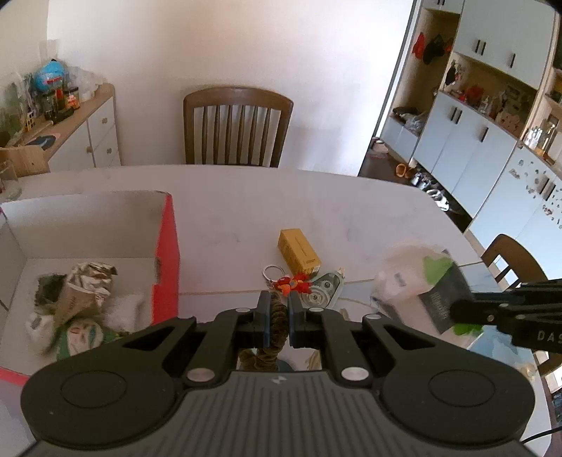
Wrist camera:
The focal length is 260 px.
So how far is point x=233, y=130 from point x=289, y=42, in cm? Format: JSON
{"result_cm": 45.9}
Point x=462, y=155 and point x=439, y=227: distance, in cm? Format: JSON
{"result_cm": 185.5}
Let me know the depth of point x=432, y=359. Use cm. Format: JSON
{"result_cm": 5.8}
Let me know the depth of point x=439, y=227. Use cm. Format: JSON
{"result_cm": 52.1}
